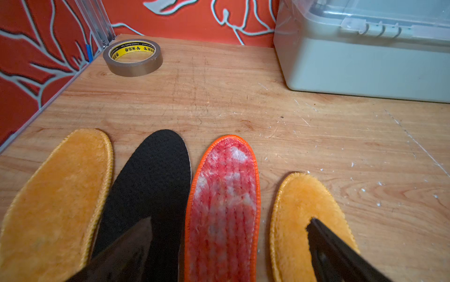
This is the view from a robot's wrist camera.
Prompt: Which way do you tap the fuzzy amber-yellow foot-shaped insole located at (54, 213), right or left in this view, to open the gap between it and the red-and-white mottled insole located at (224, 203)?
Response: left

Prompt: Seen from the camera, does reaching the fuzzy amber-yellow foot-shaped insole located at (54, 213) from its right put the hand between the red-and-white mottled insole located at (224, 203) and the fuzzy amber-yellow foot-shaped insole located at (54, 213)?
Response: yes

